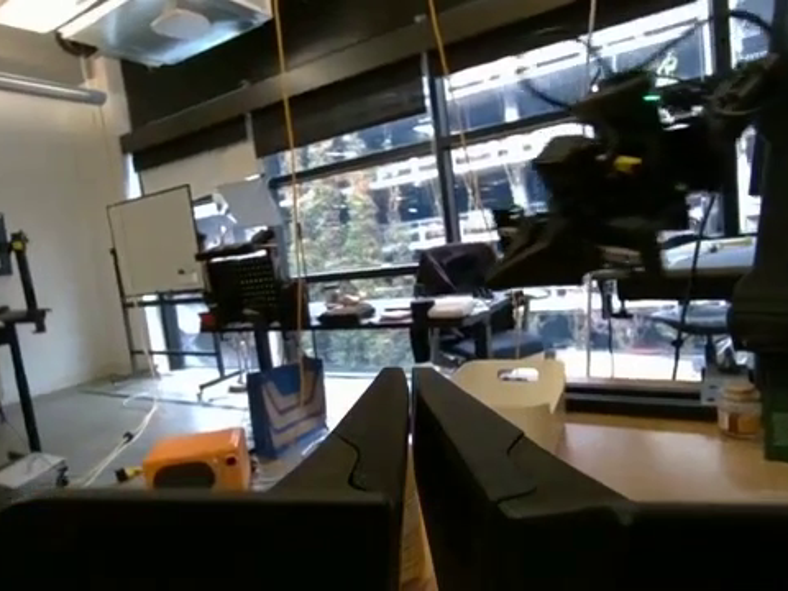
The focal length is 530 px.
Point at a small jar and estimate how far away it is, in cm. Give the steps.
Location: (739, 411)
Opposite edges: (739, 381), (739, 437)
Span in the image = 437 − 381 = 56 px
True span ≈ 6.3 cm
Depth = focal length × true span ÷ span in the image = 530 × 6.3 ÷ 56 = 59.6 cm
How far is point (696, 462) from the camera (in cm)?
55.5
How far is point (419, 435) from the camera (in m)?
0.09
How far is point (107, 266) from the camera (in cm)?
523.9
